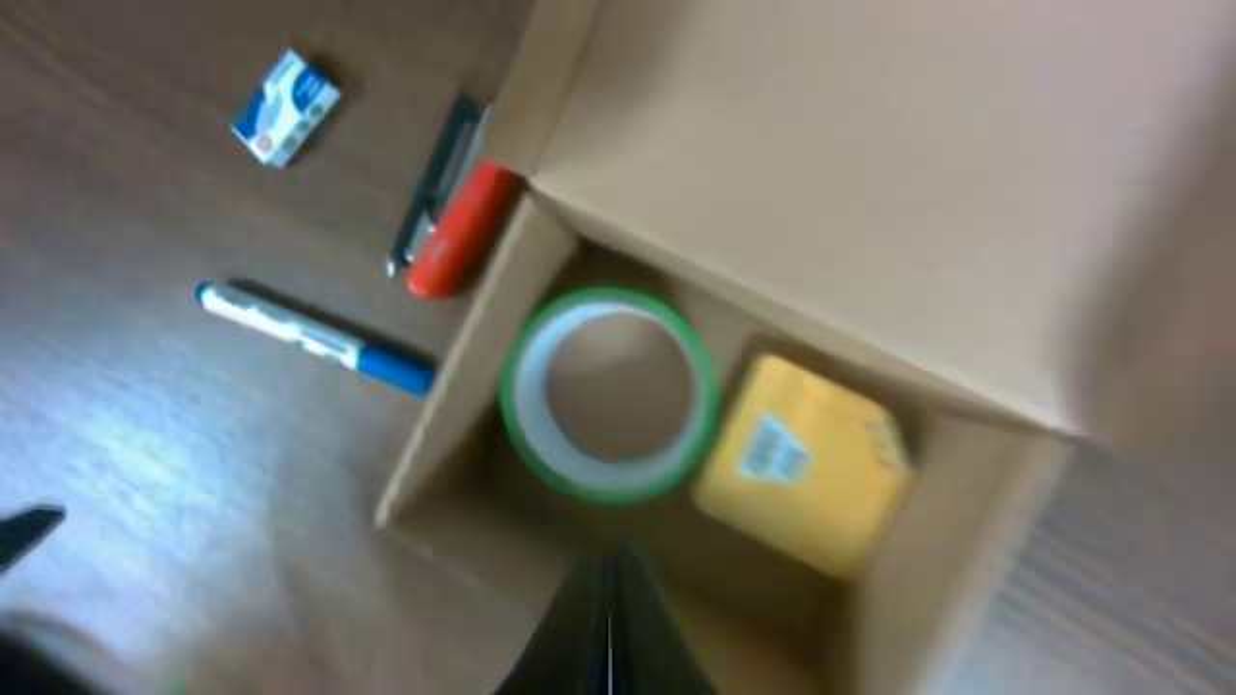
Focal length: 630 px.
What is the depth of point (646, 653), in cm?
6.3
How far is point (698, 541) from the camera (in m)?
0.307
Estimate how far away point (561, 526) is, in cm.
31.6
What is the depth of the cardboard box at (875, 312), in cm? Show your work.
True size ≈ 18.3 cm
Opposite edges: (531, 190), (1067, 381)
Apparent size = √((1067 - 531)² + (381 - 190)²) = 569 px
Depth = focal length × true size / apparent size = 630 × 18.3 / 569 = 20.3 cm
